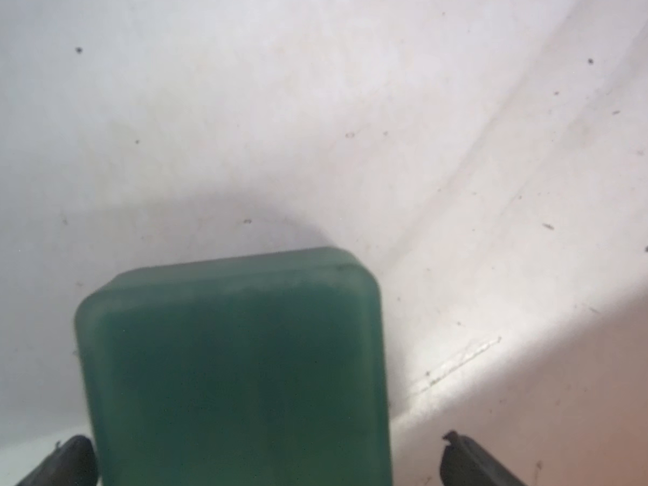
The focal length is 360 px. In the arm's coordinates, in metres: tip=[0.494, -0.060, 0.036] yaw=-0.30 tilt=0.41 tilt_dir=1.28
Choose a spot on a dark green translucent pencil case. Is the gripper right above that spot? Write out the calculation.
Dark green translucent pencil case: pixel (238, 381)
Going straight down, the gripper lands at: (277, 457)
Error right in the image ~ -0.008 m
Error up in the image ~ 0.024 m
Image right, in the arm's axes = (cos(yaw), sin(yaw)) = (cos(-0.30), sin(-0.30)) = (0.955, -0.296)
Image up, in the arm's axes = (-sin(yaw), cos(yaw)) = (0.296, 0.955)
Move = error right * image right + error up * image up = -0.008 * (0.955, -0.296) + 0.024 * (0.296, 0.955) = (-0.001, 0.025) m
Target = tip + move = (0.494, -0.060) + (-0.001, 0.025) = (0.493, -0.035) m
Length of the move = sqrt((-0.001)**2 + 0.025**2) = 0.025 m
Lined up (within 0.02 m)? 0.025 >= 0.02, so no
